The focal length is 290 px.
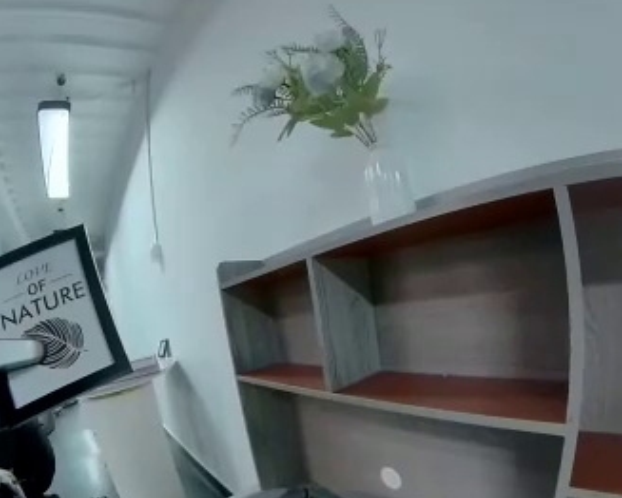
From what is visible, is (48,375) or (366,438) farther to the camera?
(366,438)

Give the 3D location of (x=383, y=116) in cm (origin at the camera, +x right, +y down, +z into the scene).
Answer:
(12.1, -23.1, 49.9)

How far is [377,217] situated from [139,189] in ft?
6.488

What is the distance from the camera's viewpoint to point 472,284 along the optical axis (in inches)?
14.52

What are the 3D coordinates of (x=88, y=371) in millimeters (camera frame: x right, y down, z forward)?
(-241, 115, 240)

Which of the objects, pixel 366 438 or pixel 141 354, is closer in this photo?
pixel 366 438

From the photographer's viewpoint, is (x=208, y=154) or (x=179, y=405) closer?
(x=208, y=154)

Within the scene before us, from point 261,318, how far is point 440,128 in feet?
1.779

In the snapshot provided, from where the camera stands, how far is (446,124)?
413 millimetres

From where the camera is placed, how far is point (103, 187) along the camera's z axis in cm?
303.7

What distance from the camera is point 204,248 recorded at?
41.57 inches

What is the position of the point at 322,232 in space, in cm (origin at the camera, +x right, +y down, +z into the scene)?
(2.3, -3.3, 59.9)

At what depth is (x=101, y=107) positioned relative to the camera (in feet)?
6.531

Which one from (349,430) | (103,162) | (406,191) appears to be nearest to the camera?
(406,191)

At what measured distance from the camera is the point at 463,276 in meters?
0.380

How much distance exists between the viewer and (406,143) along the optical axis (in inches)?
18.27

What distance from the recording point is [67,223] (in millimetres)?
3418

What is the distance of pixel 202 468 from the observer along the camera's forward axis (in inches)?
51.72

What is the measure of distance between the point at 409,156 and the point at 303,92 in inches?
7.40

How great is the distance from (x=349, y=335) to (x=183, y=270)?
1024 mm

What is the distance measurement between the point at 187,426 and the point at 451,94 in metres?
1.923

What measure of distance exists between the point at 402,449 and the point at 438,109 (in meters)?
0.572

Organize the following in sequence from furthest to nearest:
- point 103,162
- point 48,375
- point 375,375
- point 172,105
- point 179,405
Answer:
1. point 103,162
2. point 179,405
3. point 172,105
4. point 375,375
5. point 48,375
